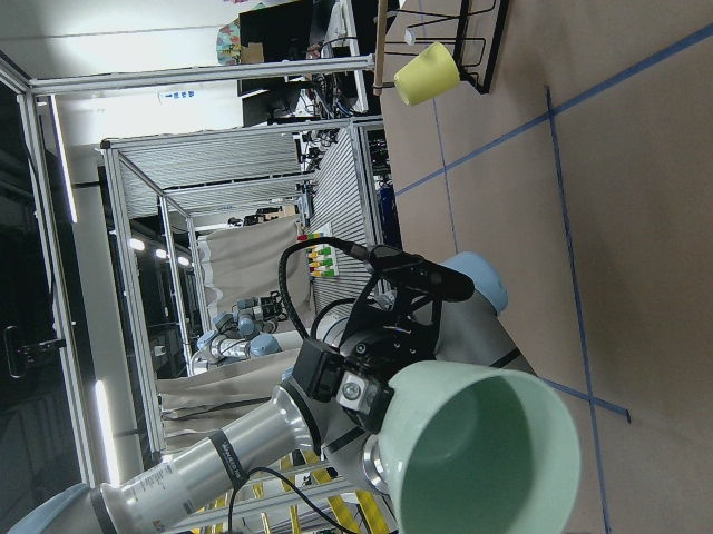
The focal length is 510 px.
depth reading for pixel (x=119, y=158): 206 centimeters.
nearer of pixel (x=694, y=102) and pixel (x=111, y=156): Pixel (x=694, y=102).
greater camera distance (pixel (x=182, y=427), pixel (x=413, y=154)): Pixel (x=182, y=427).
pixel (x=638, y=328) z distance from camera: 60 centimeters.
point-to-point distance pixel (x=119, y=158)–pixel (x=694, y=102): 204 centimeters.
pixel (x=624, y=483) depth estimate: 67 centimeters.
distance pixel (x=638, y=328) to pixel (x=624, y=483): 22 centimeters.
